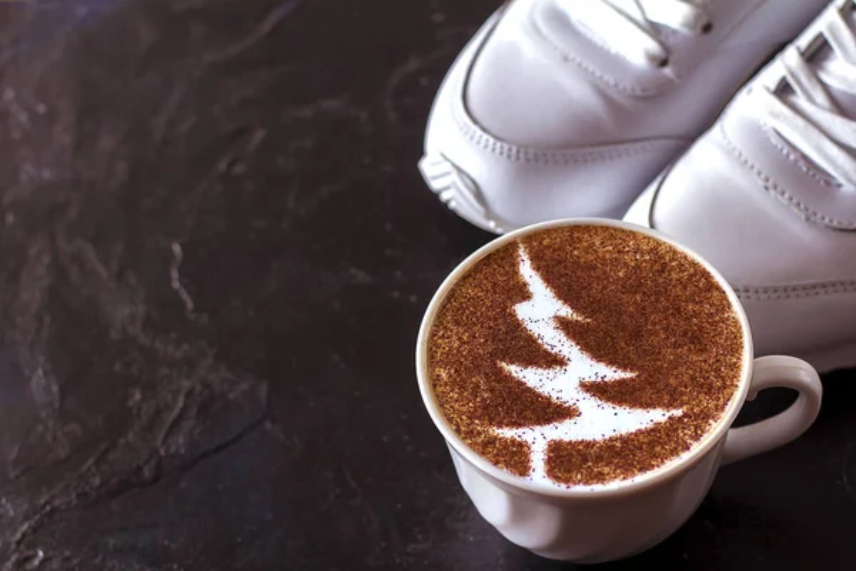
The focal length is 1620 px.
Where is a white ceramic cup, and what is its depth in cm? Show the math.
Location: (645, 493)
Opposite edges: (462, 484), (819, 407)
Apparent size = sqrt((819 - 462)^2 + (484 - 407)^2) = 365 px
True size: about 10.1 cm
Depth = focal length * true size / apparent size = 1620 * 10.1 / 365 = 44.8 cm
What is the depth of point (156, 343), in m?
0.568
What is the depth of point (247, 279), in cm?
58.5
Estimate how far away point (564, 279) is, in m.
0.473
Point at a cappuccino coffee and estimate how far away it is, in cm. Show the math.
Location: (584, 356)
Opposite edges: (430, 364), (741, 344)
Apparent size = sqrt((741 - 430)^2 + (364 - 344)^2) = 312 px
True size: about 8.7 cm
Depth = focal length * true size / apparent size = 1620 * 8.7 / 312 = 45.2 cm
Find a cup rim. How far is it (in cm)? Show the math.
Location: (607, 488)
Opposite edges: (415, 354), (744, 397)
Apparent size = sqrt((744 - 415)^2 + (397 - 354)^2) = 332 px
True size: about 8.8 cm
Depth = focal length * true size / apparent size = 1620 * 8.8 / 332 = 42.9 cm
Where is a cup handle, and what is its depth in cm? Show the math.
Location: (782, 420)
Opposite edges: (724, 464), (808, 364)
Apparent size = sqrt((808 - 724)^2 + (464 - 364)^2) = 131 px
True size: about 3.7 cm
Depth = focal length * true size / apparent size = 1620 * 3.7 / 131 = 45.8 cm
